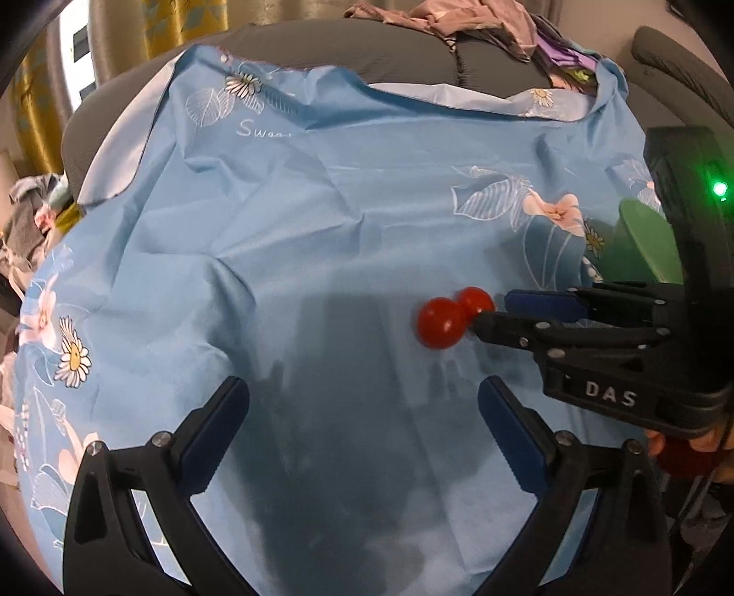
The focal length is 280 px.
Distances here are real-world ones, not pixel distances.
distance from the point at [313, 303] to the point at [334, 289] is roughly 2 centimetres
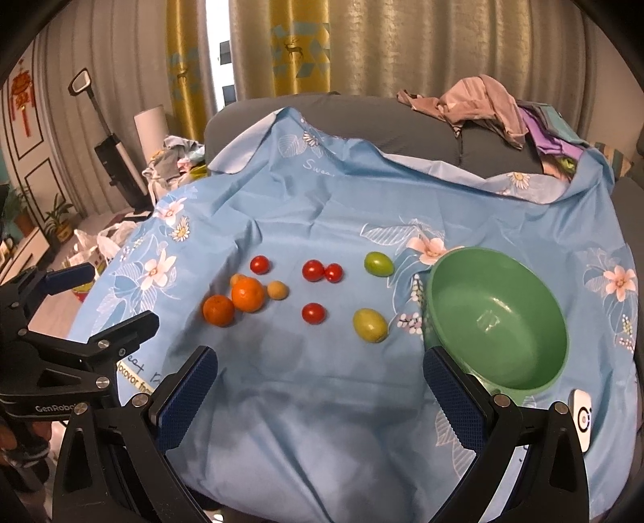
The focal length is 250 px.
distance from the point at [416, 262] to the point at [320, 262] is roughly 15 centimetres
